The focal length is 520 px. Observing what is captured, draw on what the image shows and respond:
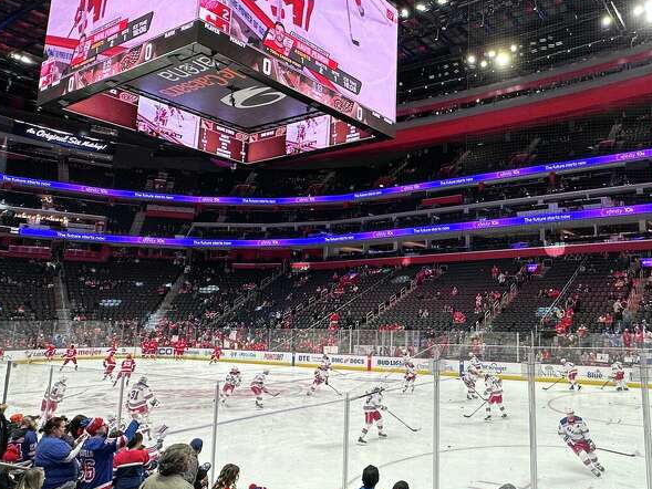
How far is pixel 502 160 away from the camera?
3086 centimetres

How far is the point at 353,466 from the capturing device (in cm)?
882

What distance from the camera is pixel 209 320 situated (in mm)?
35826

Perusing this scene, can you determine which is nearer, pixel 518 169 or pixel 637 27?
pixel 637 27

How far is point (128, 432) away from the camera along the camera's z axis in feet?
24.5

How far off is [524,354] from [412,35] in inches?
594

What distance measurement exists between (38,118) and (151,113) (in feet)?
103

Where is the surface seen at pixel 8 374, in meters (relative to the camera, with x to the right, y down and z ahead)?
(-4.96, 2.12, 10.47)

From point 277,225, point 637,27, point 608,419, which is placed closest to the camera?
point 608,419

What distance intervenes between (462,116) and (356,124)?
2211 cm

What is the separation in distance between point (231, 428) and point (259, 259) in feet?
109

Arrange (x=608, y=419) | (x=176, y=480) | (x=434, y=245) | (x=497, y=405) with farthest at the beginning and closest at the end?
(x=434, y=245) → (x=497, y=405) → (x=608, y=419) → (x=176, y=480)

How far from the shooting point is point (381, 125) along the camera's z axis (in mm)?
9763

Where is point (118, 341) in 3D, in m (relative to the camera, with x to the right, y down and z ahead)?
(-7.58, 3.76, 23.77)

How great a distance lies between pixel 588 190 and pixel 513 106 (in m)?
6.20

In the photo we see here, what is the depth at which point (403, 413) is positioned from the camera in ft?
36.4

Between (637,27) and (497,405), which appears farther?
(637,27)

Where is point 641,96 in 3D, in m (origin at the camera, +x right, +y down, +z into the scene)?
(15.23, -7.17, 22.12)

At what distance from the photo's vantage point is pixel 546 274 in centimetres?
2511

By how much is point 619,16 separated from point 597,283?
1165cm

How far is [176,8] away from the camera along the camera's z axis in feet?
24.7

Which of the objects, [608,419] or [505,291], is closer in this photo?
[608,419]

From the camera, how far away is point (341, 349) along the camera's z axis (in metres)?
19.3
